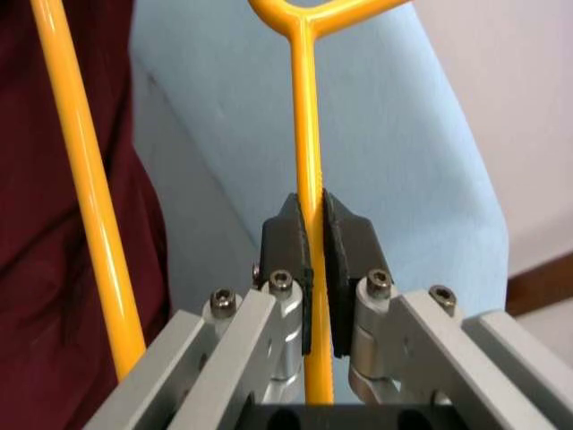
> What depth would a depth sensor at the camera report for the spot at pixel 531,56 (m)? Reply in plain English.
I'd estimate 0.446 m.
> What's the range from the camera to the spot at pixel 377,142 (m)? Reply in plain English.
Looks like 0.441 m.
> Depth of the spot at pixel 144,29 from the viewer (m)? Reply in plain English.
Maybe 0.512 m.
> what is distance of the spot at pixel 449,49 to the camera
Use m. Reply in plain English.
0.480 m from the camera.
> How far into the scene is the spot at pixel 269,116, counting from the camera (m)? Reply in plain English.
The camera is 0.482 m from the spot at pixel 269,116.
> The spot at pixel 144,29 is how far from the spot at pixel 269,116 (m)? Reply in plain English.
It comes to 0.259 m.
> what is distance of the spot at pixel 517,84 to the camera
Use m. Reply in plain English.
The depth is 0.462 m.
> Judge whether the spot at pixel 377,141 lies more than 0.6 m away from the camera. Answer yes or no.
no
